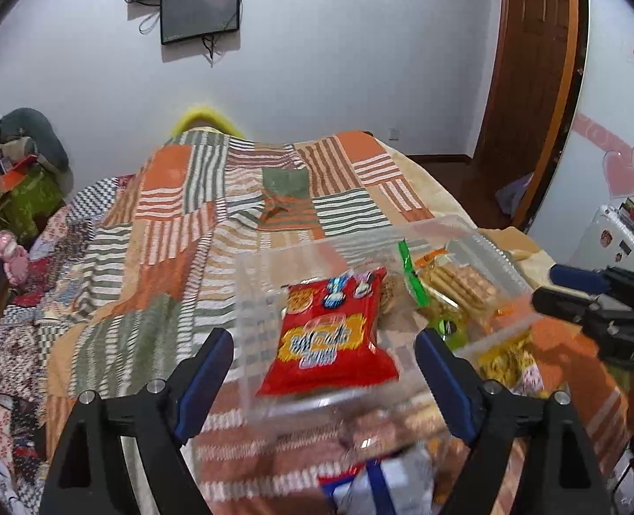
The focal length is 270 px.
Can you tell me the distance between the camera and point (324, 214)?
53.1 cm

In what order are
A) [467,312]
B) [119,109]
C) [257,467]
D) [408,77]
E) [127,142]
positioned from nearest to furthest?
1. [257,467]
2. [467,312]
3. [119,109]
4. [127,142]
5. [408,77]

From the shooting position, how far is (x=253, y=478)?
0.160m

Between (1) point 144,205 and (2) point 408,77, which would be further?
(2) point 408,77

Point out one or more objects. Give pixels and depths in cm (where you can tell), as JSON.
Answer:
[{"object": "red bag", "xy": [332, 333], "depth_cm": 18.1}, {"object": "clear box", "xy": [255, 283]}]

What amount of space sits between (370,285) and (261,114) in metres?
1.463

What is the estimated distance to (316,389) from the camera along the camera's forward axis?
157mm

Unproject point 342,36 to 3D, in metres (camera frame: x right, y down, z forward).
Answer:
(0.133, -1.260, 1.148)

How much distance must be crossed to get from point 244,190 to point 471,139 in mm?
2261

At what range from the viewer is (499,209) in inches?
60.91

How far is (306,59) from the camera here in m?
1.201

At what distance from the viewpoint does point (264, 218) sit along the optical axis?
0.491 meters

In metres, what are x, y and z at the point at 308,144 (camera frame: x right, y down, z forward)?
(-0.025, -0.327, 0.732)

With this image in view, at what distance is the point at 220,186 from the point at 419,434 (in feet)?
1.778

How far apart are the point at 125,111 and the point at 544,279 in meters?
1.739

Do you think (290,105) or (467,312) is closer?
(467,312)

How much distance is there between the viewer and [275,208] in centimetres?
51.4

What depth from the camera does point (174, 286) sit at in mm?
307
